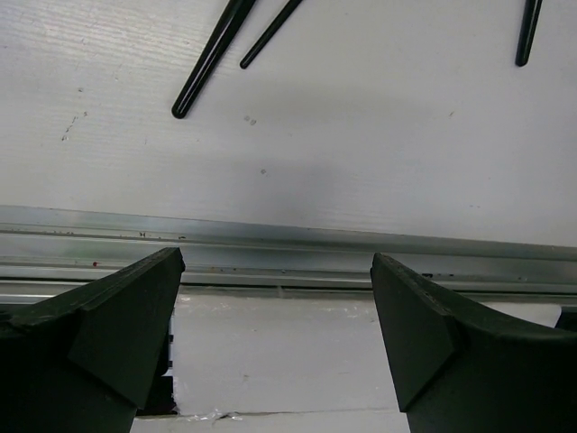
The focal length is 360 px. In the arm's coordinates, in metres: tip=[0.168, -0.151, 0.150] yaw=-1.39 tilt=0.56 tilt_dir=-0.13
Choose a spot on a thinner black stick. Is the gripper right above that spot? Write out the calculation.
Thinner black stick: pixel (279, 23)
Where the gripper would land: (248, 180)
Error right in the picture ≈ 0.024 m
Error up in the picture ≈ 0.111 m
Picture right, in the arm's axes = (cos(yaw), sin(yaw)) = (cos(-1.39), sin(-1.39)) = (0.180, -0.984)
Picture up, in the arm's axes = (-sin(yaw), cos(yaw)) = (0.984, 0.180)
Move = error right × picture right + error up × picture up = 0.024 × (0.180, -0.984) + 0.111 × (0.984, 0.180) = (0.114, -0.004) m
Goal = tip + move = (0.168, -0.151) + (0.114, -0.004) = (0.282, -0.155) m
Length of the move = √(0.114² + (-0.004)²) = 0.114 m
Lined up (within 0.02 m)? 0.114 ≥ 0.02, so no
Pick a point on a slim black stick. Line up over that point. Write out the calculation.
Slim black stick: pixel (524, 40)
Where the gripper would land: (248, 180)
Error right in the picture ≈ 0.215 m
Error up in the picture ≈ 0.105 m
Picture right, in the arm's axes = (cos(yaw), sin(yaw)) = (cos(-1.39), sin(-1.39)) = (0.180, -0.984)
Picture up, in the arm's axes = (-sin(yaw), cos(yaw)) = (0.984, 0.180)
Move = error right × picture right + error up × picture up = 0.215 × (0.180, -0.984) + 0.105 × (0.984, 0.180) = (0.142, -0.193) m
Goal = tip + move = (0.168, -0.151) + (0.142, -0.193) = (0.310, -0.344) m
Length of the move = √(0.142² + (-0.193)²) = 0.240 m
Already lined up (within 0.02 m)? 0.240 ≥ 0.02, so no
